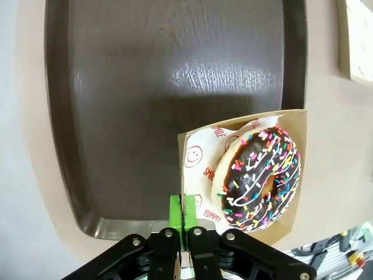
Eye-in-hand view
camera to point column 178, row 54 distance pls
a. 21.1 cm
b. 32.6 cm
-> a
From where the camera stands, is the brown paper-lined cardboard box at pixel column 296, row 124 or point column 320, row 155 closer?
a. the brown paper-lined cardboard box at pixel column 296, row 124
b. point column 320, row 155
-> a
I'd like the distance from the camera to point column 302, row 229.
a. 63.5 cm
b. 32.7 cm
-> b
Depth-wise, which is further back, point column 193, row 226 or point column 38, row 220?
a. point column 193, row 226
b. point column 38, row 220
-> b
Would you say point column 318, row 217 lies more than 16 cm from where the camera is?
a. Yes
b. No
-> a
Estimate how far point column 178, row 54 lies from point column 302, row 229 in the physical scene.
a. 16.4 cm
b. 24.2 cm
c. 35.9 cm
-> c
